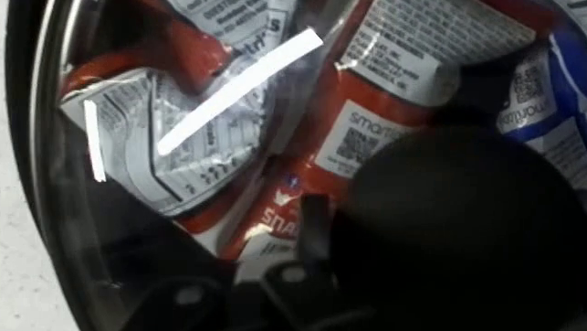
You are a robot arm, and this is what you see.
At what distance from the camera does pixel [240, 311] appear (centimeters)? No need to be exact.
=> About 12 cm.
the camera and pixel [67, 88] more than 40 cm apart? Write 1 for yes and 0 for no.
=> 0
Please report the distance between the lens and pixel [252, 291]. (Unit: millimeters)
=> Estimated at 121 mm.
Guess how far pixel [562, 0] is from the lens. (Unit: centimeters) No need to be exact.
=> Close to 21 cm.
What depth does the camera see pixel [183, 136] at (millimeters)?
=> Its depth is about 214 mm.
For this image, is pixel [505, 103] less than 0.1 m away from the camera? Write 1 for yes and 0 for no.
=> 0
